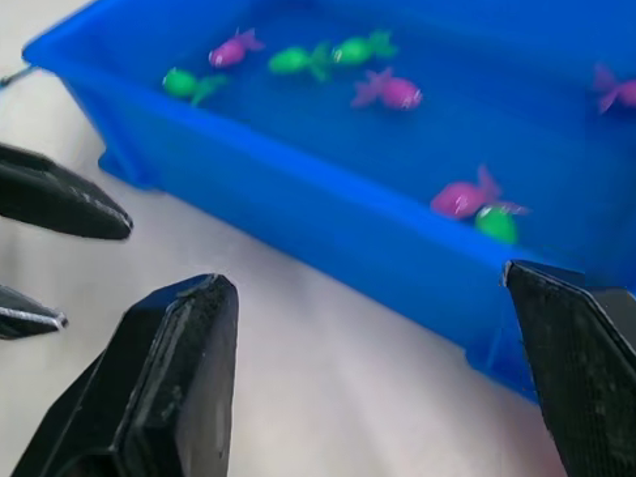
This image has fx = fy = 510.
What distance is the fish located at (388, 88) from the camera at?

30.2 cm.

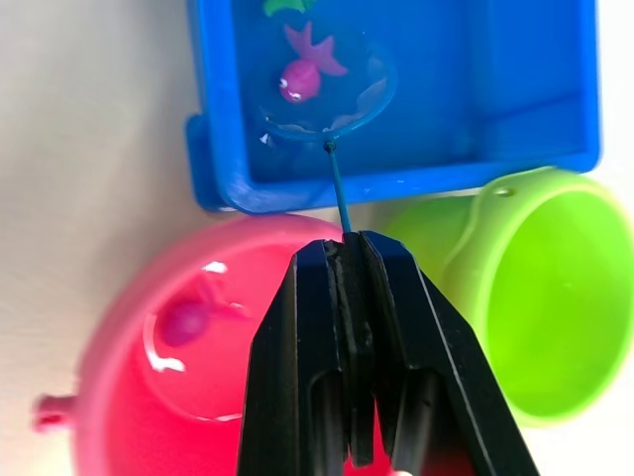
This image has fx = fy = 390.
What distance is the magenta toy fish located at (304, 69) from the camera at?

18.7 cm.

